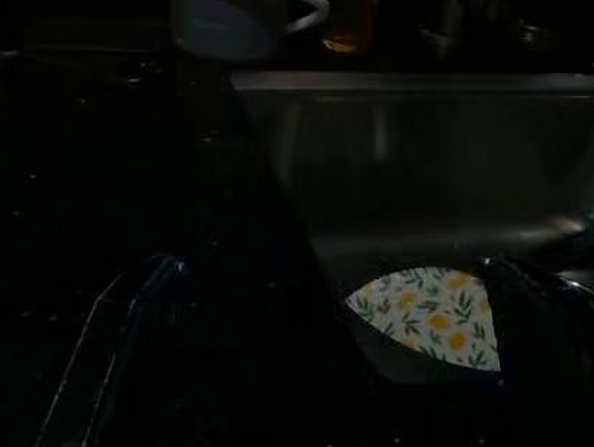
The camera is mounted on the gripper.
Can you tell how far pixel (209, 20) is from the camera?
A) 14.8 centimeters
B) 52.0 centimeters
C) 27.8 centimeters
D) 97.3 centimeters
B)
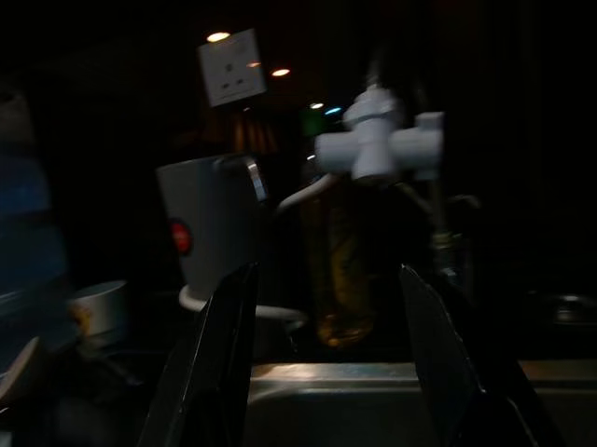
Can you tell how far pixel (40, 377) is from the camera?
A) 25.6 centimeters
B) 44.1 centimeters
B)
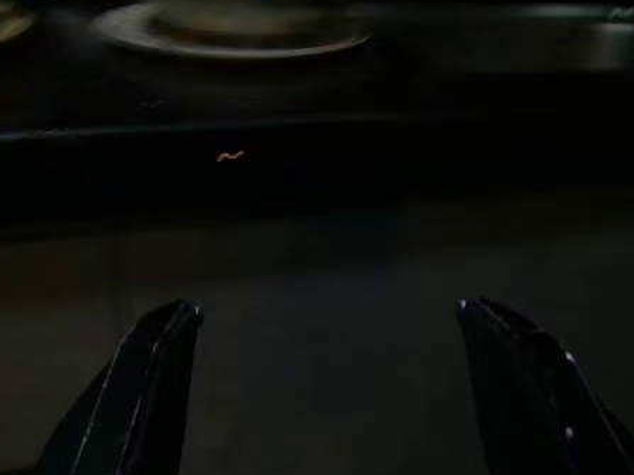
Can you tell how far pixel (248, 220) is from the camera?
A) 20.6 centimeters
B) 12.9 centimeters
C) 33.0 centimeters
C)
